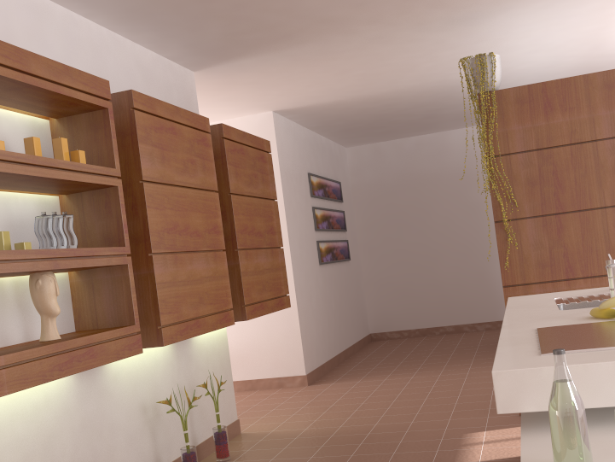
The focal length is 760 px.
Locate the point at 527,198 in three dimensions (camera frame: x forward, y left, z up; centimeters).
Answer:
(461, -134, 20)

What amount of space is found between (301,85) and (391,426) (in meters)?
2.77

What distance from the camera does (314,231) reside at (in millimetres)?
7703

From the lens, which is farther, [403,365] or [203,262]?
[403,365]

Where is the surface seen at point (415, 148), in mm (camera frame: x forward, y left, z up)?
(9512, -1356, 1034)

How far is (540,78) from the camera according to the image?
22.9ft

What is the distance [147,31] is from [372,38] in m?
1.51

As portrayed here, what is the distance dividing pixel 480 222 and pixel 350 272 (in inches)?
68.7

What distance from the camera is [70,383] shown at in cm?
336

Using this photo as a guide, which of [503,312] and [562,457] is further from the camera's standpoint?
[503,312]

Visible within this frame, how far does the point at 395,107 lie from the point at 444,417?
3539mm

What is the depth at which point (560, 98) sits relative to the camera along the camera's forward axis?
456 centimetres

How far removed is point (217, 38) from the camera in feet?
14.9

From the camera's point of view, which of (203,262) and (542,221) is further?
(542,221)

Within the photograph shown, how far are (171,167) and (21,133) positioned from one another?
832 millimetres

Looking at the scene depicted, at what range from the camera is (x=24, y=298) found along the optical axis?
3.03 meters

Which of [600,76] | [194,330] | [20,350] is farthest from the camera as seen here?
[600,76]

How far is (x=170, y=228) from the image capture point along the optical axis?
3.71 meters

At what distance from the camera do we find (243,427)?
5318 mm

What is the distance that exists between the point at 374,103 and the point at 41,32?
4.06 m

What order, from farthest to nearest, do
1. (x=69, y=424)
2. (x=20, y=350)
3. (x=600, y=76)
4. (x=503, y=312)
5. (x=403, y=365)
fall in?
(x=503, y=312)
(x=403, y=365)
(x=600, y=76)
(x=69, y=424)
(x=20, y=350)

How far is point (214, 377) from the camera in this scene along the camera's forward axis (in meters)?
4.86

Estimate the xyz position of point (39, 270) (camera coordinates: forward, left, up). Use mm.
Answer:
(2666, 946, -139)
